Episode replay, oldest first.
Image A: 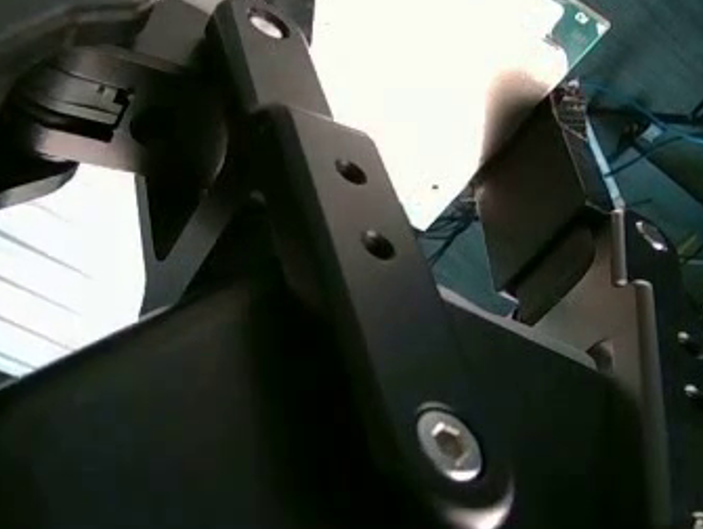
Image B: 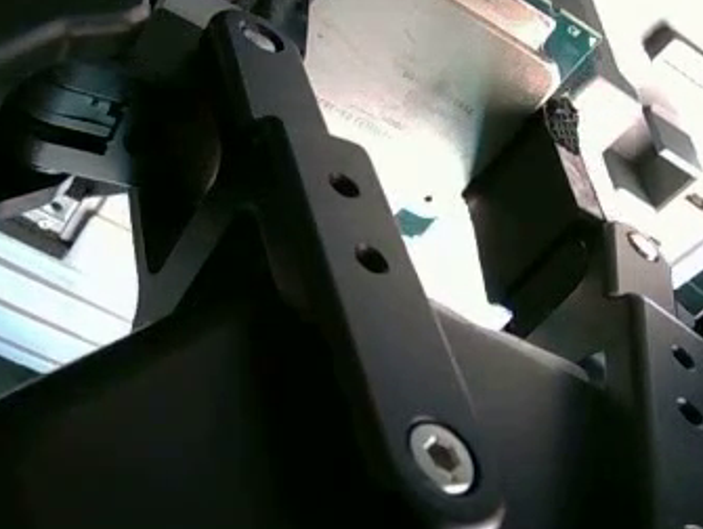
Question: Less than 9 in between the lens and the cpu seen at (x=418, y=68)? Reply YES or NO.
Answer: YES

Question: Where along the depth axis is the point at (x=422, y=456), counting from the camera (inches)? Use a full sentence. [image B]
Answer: The distance from the camera to the point at (x=422, y=456) comes out to 2.7 in.

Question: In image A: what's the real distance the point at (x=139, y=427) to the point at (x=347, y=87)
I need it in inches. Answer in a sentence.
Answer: The 3D distance between the point at (x=139, y=427) and the point at (x=347, y=87) comes to 3.8 in.

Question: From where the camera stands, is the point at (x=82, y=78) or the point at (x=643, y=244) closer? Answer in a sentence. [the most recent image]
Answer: Comparing the point at (x=82, y=78) with the point at (x=643, y=244), the nearer to the camera is the point at (x=82, y=78).

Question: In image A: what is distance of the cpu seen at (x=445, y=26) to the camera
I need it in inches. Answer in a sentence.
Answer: The cpu seen at (x=445, y=26) appears at a camera distance of 5.7 in.

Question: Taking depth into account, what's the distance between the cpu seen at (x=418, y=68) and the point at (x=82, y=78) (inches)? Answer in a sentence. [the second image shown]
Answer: The direct distance between the cpu seen at (x=418, y=68) and the point at (x=82, y=78) works out to 2.5 in.

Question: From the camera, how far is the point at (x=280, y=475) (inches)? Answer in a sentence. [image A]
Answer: The point at (x=280, y=475) has a depth from the camera of 2.7 in.

